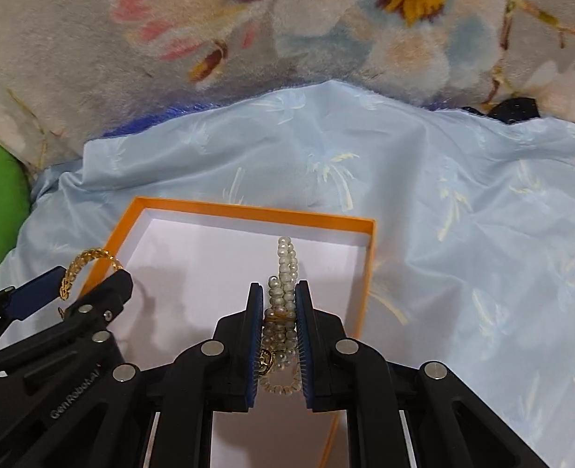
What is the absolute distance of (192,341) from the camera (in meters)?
0.186

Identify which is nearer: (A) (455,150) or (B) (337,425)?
(B) (337,425)

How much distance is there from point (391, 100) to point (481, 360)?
20.8 cm

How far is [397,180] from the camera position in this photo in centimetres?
19.4

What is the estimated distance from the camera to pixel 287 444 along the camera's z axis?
135mm

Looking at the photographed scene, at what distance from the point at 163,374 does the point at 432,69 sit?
0.294 m

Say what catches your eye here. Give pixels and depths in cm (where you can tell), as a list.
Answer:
- wrinkled light blue satin cloth [487, 234]: 17.1 cm
- pearl bracelet [287, 261]

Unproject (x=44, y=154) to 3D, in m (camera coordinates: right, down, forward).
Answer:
(-0.390, -0.124, 0.329)

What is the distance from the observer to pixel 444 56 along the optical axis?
0.651 feet

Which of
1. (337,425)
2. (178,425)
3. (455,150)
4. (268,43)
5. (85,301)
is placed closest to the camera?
(178,425)

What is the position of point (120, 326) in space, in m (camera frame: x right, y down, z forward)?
(-0.134, 0.076, 0.197)

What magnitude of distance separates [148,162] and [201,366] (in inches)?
9.67

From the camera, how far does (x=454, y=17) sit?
0.160m

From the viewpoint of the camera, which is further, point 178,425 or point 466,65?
point 466,65

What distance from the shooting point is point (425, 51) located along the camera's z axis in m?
0.197

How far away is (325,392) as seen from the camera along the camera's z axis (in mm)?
62

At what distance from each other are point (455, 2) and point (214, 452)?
368 mm

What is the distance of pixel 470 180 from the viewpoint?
18.1 centimetres
